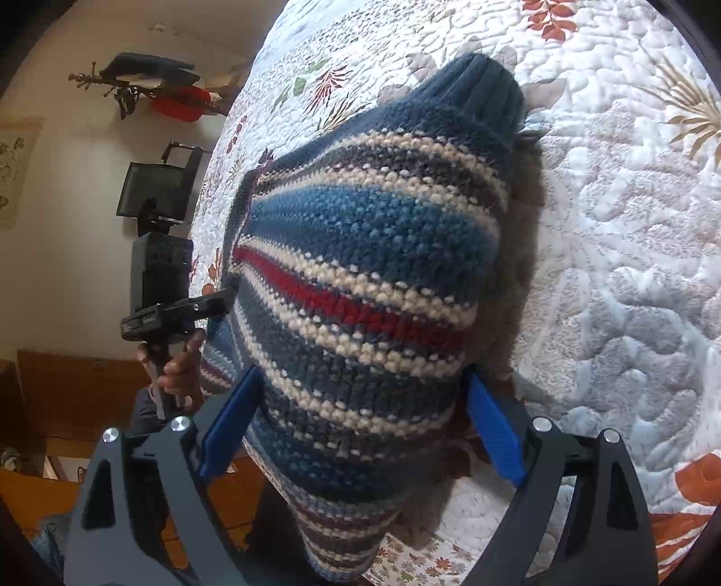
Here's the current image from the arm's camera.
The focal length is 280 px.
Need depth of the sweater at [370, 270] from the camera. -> 0.083 m.
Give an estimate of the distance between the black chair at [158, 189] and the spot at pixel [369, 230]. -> 2.136 m.
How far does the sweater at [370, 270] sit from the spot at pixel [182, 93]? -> 2.293 m.
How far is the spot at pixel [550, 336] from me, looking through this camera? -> 0.106 m.
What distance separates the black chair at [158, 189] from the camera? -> 1.473 m.
